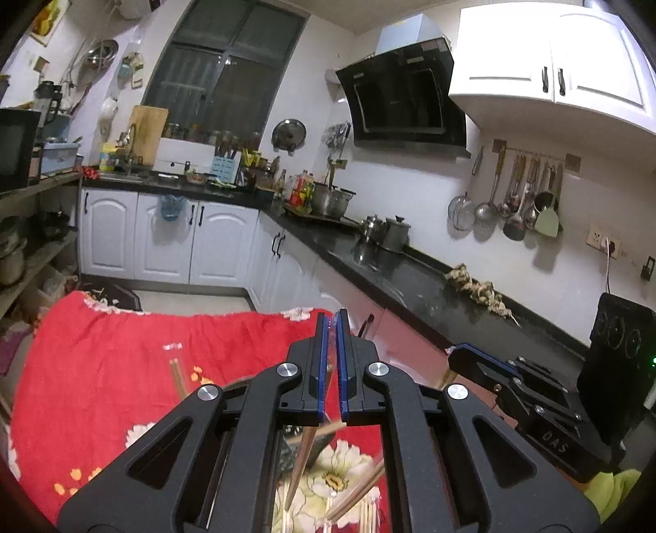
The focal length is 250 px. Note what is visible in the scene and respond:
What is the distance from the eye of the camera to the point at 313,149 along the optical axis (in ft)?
7.03

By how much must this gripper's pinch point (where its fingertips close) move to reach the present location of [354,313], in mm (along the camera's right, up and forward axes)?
(82, -130, 644)

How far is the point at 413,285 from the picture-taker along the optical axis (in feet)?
2.54

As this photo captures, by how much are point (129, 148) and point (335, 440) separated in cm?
205.0

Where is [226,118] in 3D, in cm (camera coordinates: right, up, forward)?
(-86.0, 121.9, 178.8)

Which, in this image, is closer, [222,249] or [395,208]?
[395,208]

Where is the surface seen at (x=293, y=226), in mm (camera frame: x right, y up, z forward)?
(-158, 159, 1152)

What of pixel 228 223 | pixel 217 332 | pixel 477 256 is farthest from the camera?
pixel 228 223

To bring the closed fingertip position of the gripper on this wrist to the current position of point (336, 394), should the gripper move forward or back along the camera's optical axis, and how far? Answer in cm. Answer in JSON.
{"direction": "forward", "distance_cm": 32.3}

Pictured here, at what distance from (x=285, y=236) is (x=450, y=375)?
3.824 ft

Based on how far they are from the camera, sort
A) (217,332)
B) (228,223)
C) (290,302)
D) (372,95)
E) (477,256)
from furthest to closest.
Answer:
(228,223) → (372,95) → (290,302) → (477,256) → (217,332)

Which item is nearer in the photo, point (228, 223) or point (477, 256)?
point (477, 256)

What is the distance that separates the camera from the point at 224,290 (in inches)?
67.40

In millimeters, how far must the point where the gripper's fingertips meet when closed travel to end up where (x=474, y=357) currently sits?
96

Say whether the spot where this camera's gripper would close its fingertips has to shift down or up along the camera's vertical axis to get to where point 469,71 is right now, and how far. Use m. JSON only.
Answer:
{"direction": "up", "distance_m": 0.770}

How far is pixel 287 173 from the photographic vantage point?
212.2 centimetres

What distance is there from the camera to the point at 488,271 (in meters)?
0.92

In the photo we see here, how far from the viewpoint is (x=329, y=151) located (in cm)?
201.0

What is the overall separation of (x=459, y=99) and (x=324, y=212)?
93.7 cm

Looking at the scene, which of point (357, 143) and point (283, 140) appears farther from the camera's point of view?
point (283, 140)

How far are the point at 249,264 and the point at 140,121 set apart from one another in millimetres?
1456

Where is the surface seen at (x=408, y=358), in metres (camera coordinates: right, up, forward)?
(0.203, -0.245, 0.582)

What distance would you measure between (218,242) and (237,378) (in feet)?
4.26

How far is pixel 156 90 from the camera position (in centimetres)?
138.7

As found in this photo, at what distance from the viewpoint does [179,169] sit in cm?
166.6

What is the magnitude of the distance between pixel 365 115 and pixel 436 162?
581 mm

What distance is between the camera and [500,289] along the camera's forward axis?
0.86 metres
